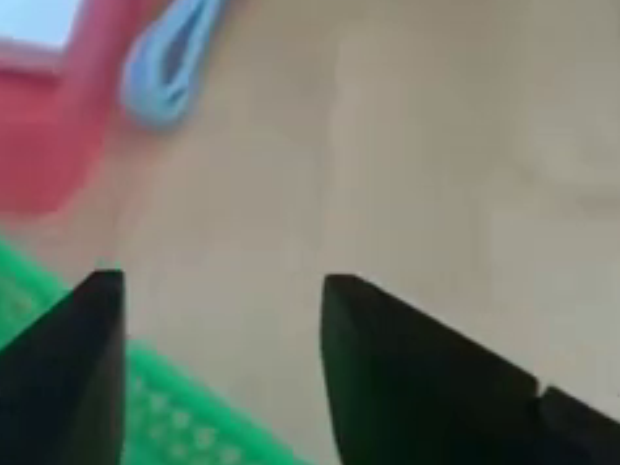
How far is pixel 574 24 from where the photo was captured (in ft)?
1.021

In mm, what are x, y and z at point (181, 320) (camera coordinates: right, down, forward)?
(-39, 26, 255)

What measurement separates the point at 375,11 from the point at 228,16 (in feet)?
0.170

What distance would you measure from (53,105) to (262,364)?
0.097 m

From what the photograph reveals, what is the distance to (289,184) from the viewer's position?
277 millimetres

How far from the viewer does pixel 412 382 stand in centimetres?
8.1

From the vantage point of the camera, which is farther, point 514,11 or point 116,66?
point 514,11

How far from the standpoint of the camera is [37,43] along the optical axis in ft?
0.889

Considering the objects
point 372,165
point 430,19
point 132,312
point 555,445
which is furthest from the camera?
point 430,19

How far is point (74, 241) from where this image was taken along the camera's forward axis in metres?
0.262

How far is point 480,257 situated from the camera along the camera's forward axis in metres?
0.272

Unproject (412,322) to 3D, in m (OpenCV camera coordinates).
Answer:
(0.010, 0.009, 0.093)

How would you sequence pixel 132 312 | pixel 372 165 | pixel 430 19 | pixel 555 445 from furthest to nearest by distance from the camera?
pixel 430 19 > pixel 372 165 > pixel 132 312 > pixel 555 445

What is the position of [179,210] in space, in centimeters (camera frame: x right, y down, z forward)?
(-4.2, -0.7, 27.0)

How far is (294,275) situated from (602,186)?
0.328ft

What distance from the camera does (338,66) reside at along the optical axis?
0.297m

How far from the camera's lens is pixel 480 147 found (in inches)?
11.36

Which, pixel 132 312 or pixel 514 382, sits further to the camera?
pixel 132 312

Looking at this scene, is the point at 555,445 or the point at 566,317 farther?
the point at 566,317

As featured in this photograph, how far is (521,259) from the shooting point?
0.274 meters

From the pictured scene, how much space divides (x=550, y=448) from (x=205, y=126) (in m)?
0.227

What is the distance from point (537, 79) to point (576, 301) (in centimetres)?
7.7

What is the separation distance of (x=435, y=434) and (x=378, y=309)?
2.1 cm
